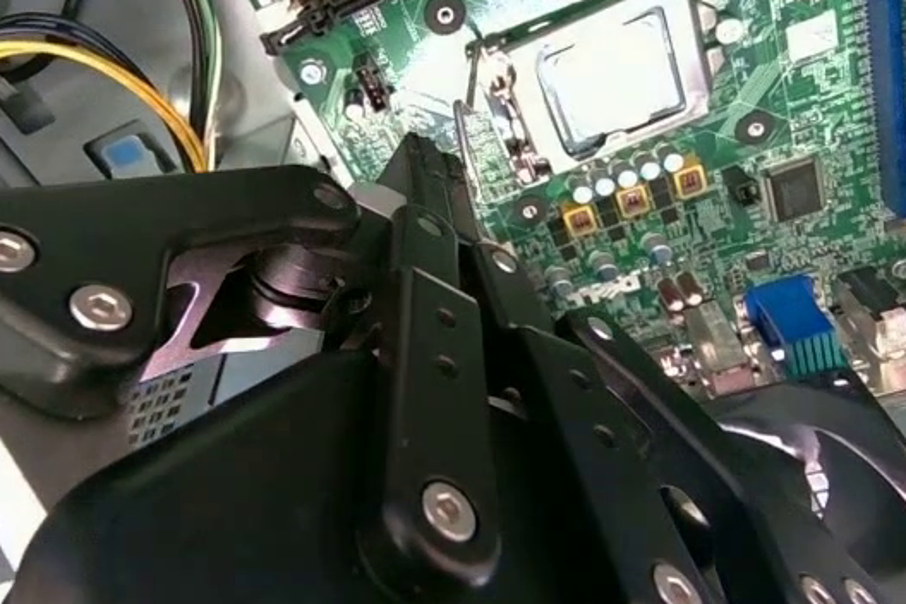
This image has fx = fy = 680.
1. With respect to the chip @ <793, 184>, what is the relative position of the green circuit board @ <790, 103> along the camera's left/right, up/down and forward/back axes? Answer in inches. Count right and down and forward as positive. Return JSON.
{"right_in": -0.4, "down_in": -1.0, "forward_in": -0.5}
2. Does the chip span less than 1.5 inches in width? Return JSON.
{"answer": true}
